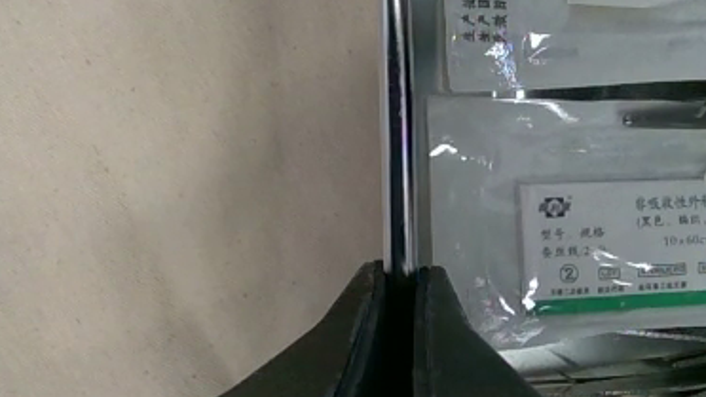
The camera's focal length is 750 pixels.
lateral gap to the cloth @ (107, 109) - 6.5 cm to the left.
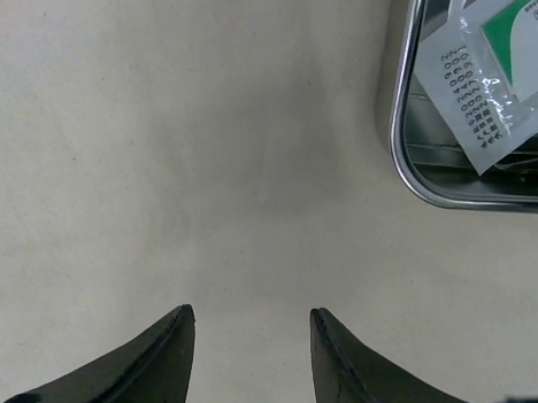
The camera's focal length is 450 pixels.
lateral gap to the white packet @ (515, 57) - 10.2 cm to the right.
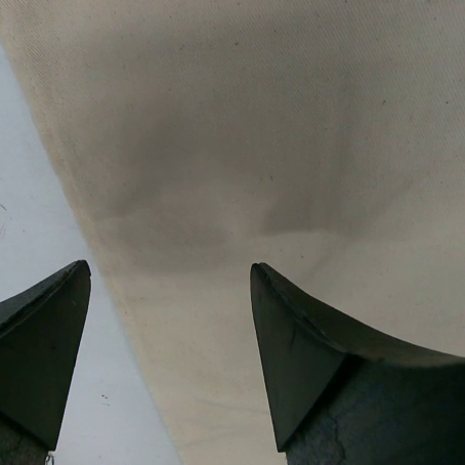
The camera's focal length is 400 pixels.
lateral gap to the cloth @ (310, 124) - 4.6 cm to the right.
